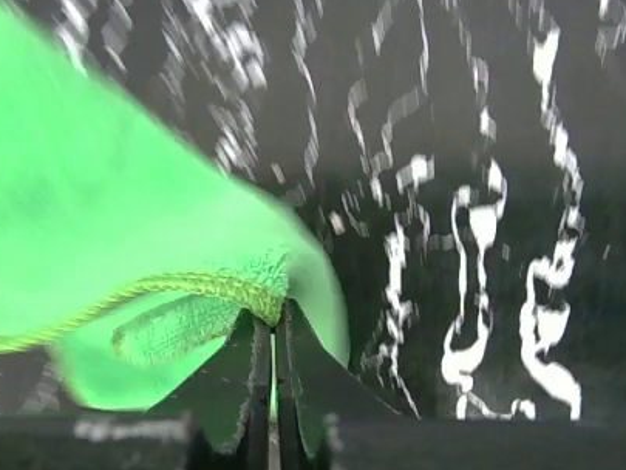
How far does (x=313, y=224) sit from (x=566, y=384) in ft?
0.505

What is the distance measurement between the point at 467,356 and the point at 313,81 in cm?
18.9

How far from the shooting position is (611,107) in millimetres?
341

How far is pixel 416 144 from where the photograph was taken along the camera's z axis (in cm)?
35.4

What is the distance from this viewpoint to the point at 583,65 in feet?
1.153

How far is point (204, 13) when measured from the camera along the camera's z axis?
16.24 inches

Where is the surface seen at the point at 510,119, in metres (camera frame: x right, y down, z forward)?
(0.112, -0.065, 0.349)

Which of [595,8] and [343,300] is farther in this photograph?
[595,8]

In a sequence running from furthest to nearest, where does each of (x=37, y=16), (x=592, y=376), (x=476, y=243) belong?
(x=37, y=16), (x=476, y=243), (x=592, y=376)

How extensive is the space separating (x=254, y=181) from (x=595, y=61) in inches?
8.18

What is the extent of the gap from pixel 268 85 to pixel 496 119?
14.0 centimetres

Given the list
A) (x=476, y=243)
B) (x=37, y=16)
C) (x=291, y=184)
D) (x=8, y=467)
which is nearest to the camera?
(x=8, y=467)

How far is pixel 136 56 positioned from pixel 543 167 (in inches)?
10.71

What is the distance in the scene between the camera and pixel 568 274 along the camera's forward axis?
31.6 cm

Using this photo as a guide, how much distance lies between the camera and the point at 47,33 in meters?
0.433

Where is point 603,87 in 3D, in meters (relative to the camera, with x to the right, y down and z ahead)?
(0.162, -0.083, 0.345)

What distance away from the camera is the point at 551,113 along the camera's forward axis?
1.134ft

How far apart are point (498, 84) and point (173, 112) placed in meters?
0.201

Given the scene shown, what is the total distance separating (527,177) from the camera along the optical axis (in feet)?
1.103

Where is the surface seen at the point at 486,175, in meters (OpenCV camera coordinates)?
(0.095, -0.033, 0.340)

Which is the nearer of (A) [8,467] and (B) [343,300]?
(A) [8,467]

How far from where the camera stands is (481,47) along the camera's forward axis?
1.204 feet

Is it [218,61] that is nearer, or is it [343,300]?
[343,300]
